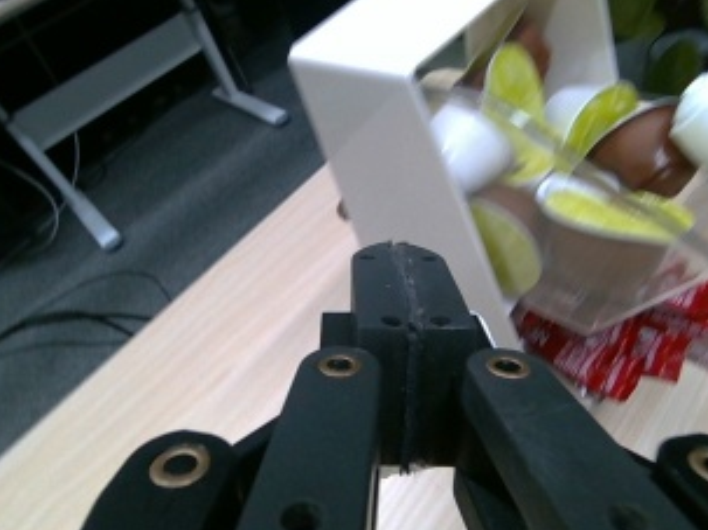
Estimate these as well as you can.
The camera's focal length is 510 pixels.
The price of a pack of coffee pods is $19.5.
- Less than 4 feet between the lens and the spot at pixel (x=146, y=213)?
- no
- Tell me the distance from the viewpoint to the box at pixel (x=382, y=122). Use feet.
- ~0.7 feet
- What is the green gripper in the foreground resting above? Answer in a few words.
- The gripper is black, not green.
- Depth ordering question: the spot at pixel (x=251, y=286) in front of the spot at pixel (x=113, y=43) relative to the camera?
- yes
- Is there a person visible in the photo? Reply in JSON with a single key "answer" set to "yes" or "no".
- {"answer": "no"}
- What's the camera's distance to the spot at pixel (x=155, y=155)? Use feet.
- ~6.7 feet
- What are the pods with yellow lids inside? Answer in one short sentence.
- They are inside a white holder with a clear front.
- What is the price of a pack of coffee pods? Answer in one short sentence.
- A pack of coffee pods costs $19.5.
